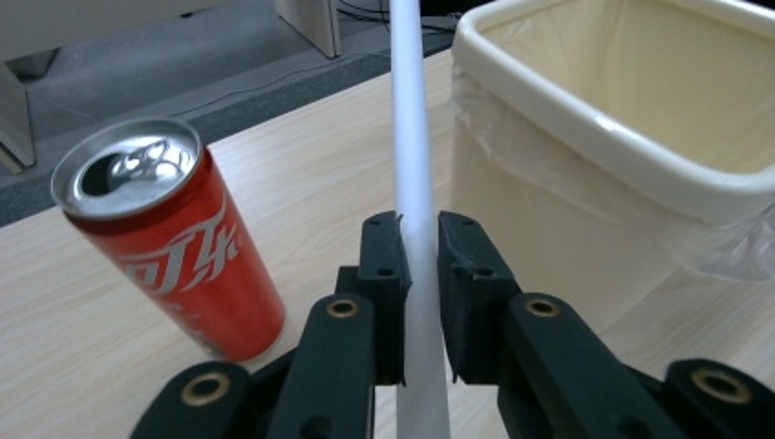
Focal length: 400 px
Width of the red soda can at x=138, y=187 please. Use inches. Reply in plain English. roughly 2.1 in
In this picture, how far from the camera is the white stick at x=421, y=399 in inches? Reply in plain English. That's 3.3 in.
